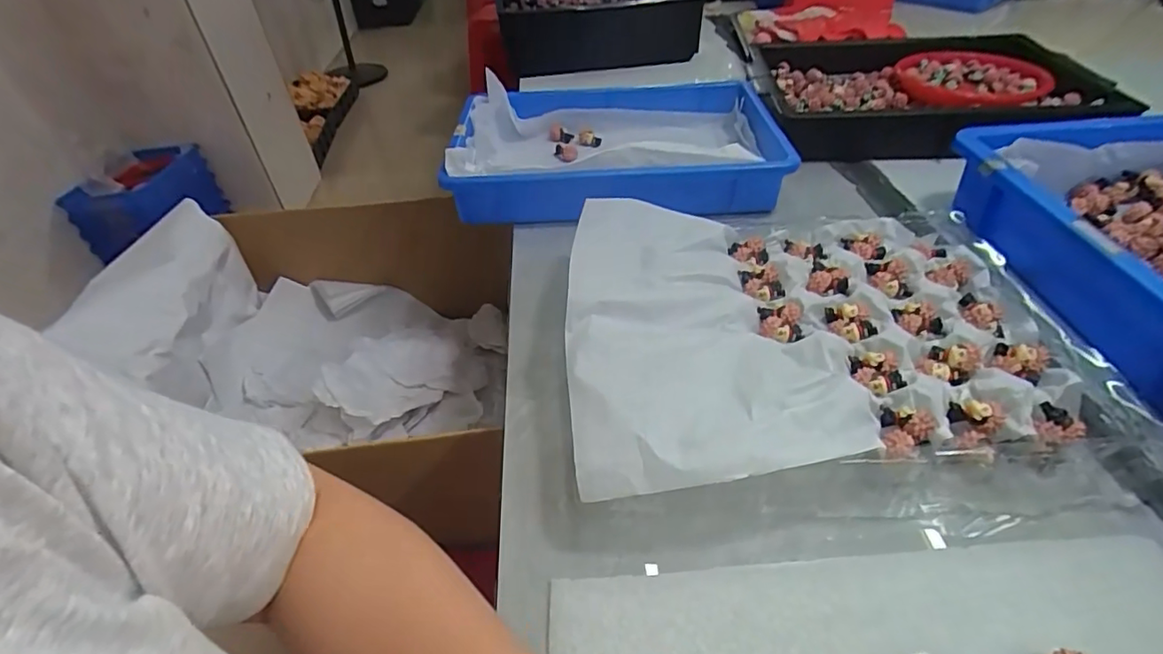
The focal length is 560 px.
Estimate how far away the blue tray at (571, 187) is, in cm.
65.9
